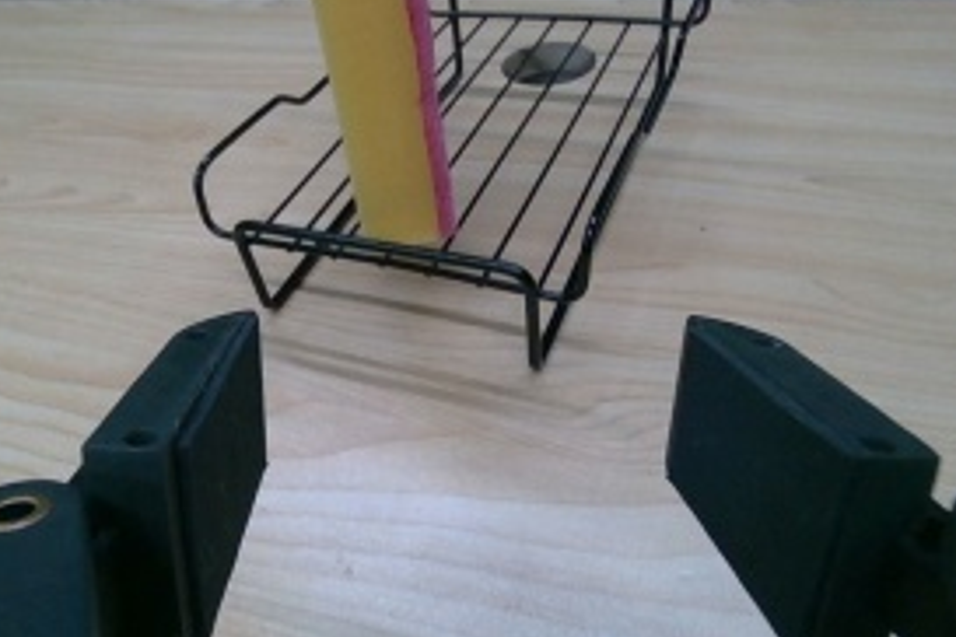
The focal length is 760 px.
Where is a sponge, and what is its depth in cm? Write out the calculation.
Position in the image: (386, 169)
Endpoints: (333, 86), (431, 74)
Apparent size = √((431 − 333)² + (86 − 74)²) = 99 px
Actual size ≈ 2.8 cm
Distance from the camera = focal length × actual size / apparent size = 760 × 2.8 / 99 = 21.5 cm
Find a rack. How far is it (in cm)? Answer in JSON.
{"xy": [548, 113], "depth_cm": 36.8}
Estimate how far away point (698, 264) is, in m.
0.278
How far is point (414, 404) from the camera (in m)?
0.252
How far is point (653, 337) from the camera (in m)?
0.256
